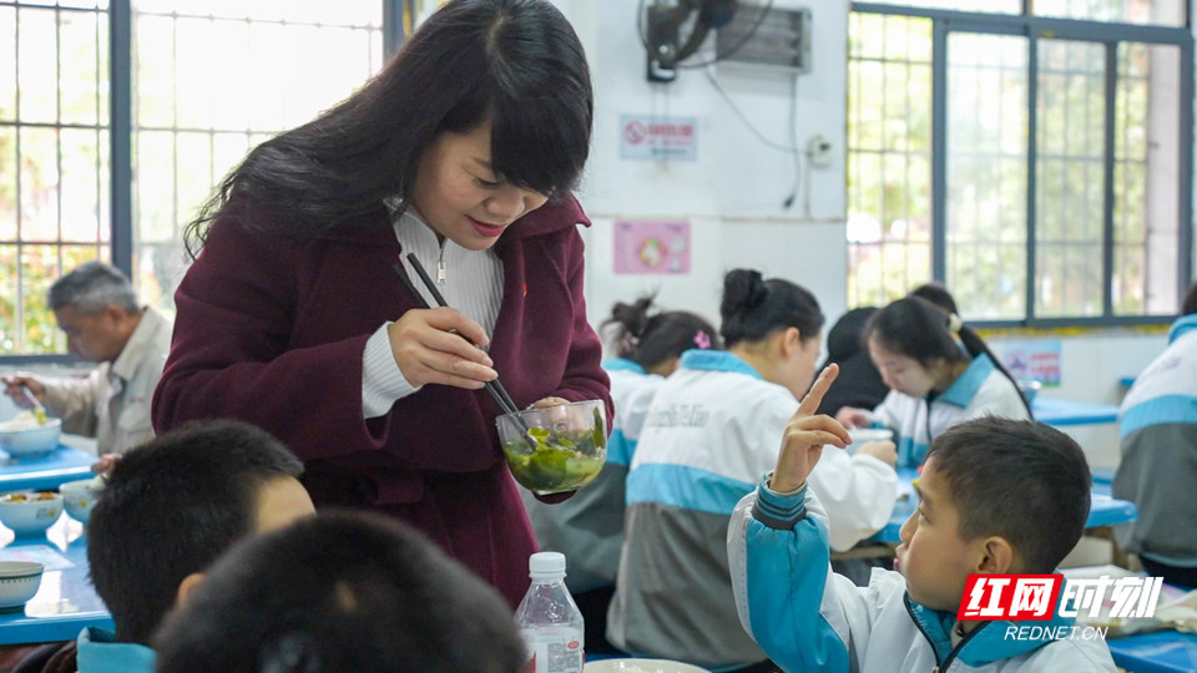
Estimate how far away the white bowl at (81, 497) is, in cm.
279.3
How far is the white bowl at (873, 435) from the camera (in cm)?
352.1
